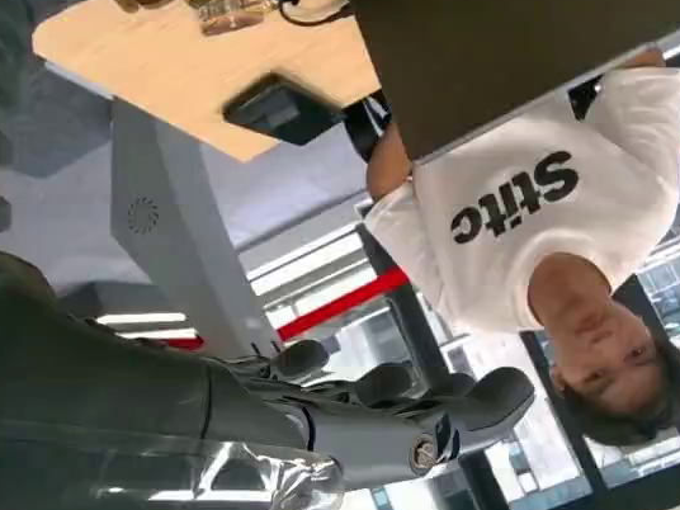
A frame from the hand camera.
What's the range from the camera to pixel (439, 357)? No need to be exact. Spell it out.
twelve feet
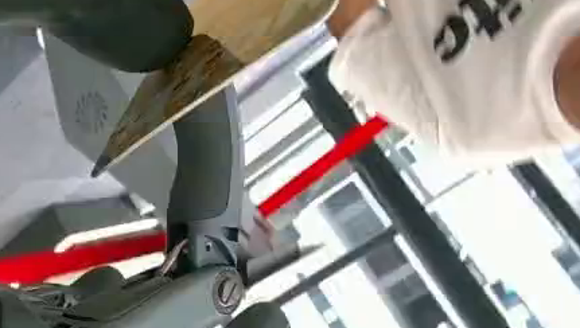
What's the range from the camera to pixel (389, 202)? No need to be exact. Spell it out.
twelve feet
